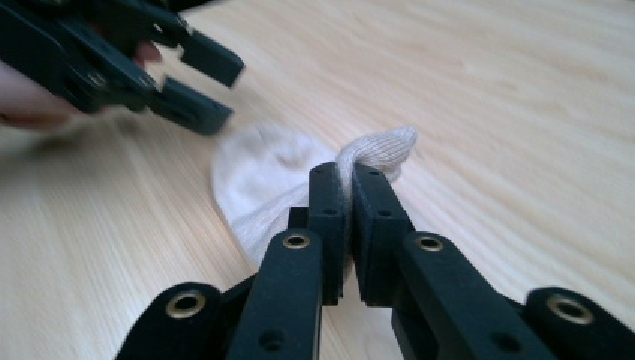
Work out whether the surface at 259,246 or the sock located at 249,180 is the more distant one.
sock located at 249,180
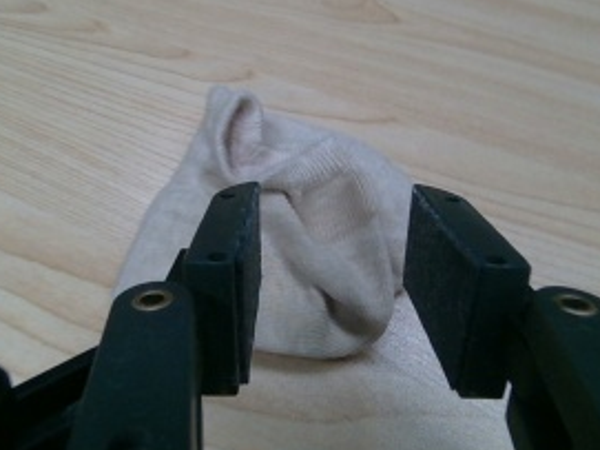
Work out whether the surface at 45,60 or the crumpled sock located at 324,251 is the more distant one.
surface at 45,60
